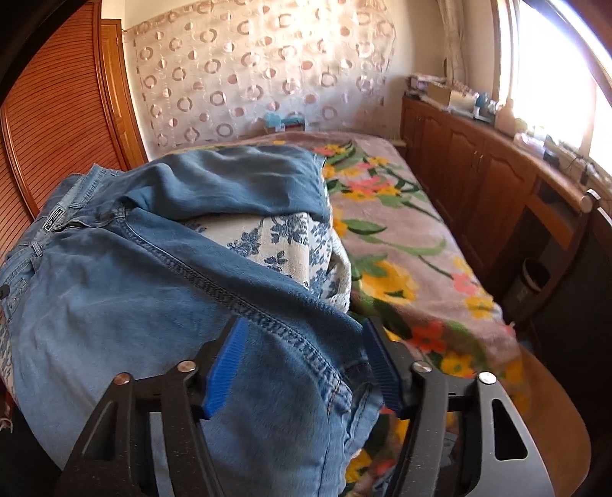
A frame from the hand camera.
**The point at (x=182, y=142) vs the point at (x=479, y=267): is the first one nearer the camera?
a: No b: Yes**
a

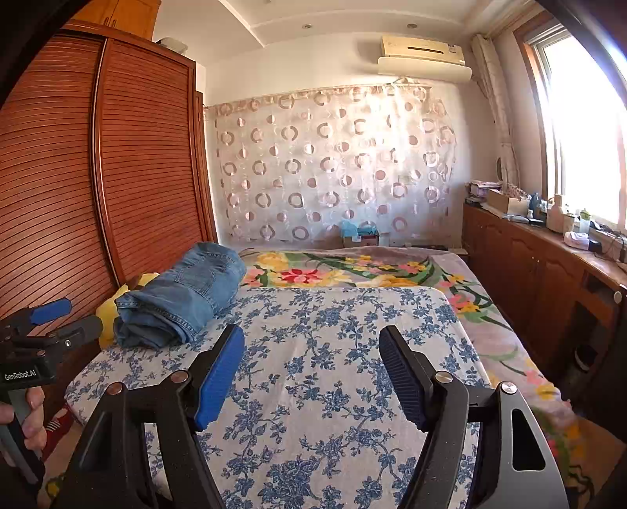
**The point at (x=121, y=247) vs the point at (x=234, y=94): is the first one nearer the camera?
a: Yes b: No**
a

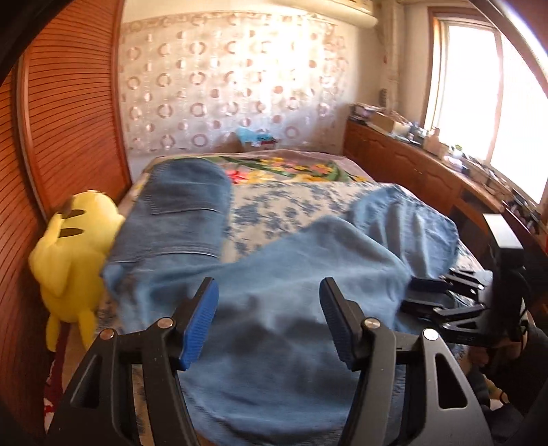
**The point at (x=216, y=75) vs the point at (x=189, y=378): is the first one nearer the camera?
a: No b: Yes**
a

